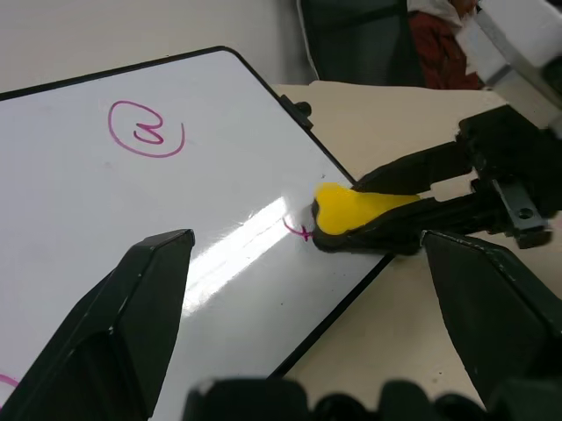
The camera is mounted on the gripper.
**Question:** I'd like to know the distance between the surface at (459,310) and the surface at (253,371). A rough figure will do.
**Answer:** 0.11 meters

**Question:** By what amount is the surface at (253,371) deeper than the surface at (459,310)? A rough figure will do.
**Answer:** 0.07 meters

**Question:** Estimate, in the real 3D scene, the distance from the surface at (239,130) to the surface at (398,229). A rough figure will do.
**Answer:** 0.12 meters

**Question:** Which is closest to the camera between the surface at (399,244) and the surface at (239,130)?
**Answer:** The surface at (399,244)

**Question:** Depth-wise, the surface at (115,128) or the surface at (130,276): which comes first?
**Answer:** The surface at (130,276)

**Question:** Estimate depth: the surface at (398,229). A rough figure will do.
**Answer:** 0.18 meters

